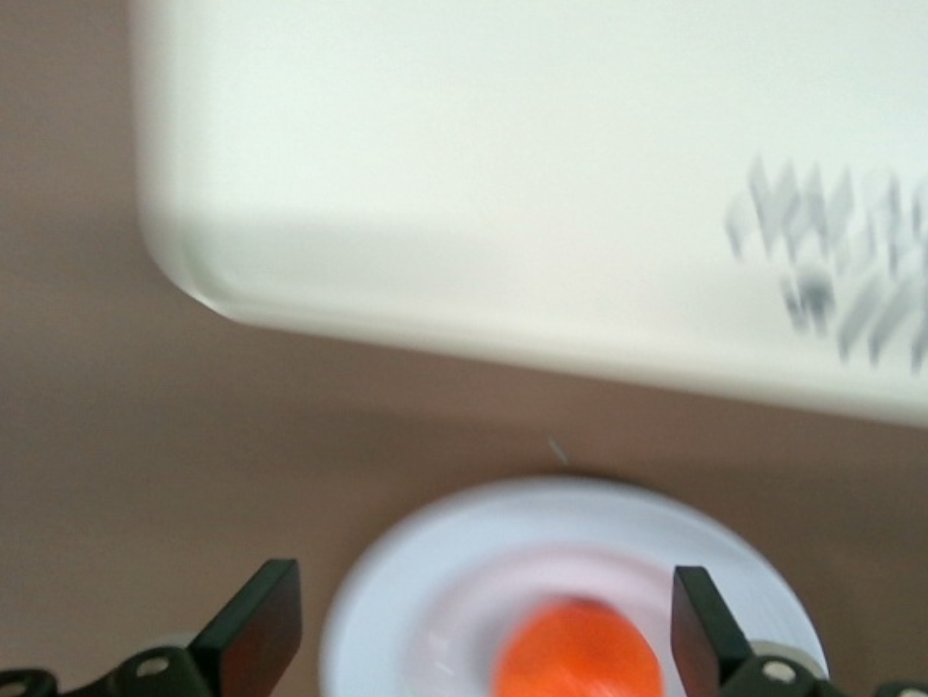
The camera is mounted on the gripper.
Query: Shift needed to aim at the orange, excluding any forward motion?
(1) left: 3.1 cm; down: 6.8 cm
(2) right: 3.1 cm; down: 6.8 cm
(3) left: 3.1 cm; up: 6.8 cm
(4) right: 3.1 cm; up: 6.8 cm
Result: 2
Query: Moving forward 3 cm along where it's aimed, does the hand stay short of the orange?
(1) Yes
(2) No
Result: 1
